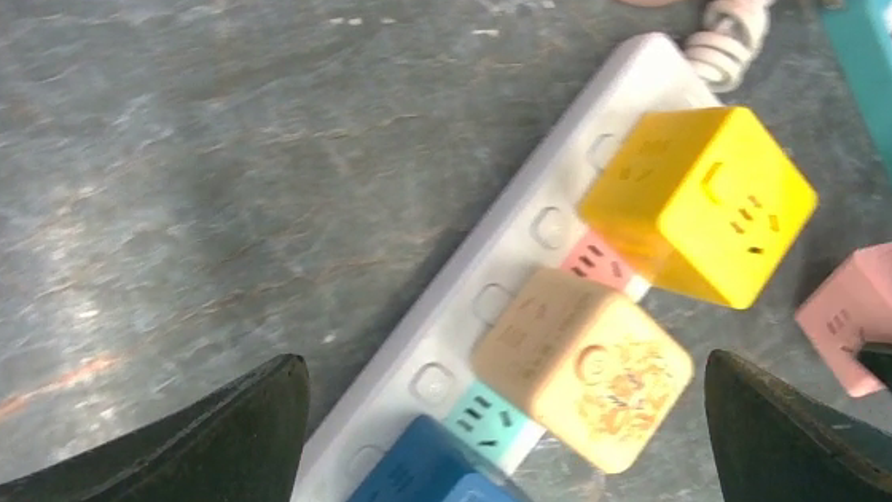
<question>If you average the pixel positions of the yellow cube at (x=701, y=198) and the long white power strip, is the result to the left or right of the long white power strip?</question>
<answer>Right</answer>
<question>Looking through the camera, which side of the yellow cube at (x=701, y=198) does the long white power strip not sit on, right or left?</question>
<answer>Right</answer>
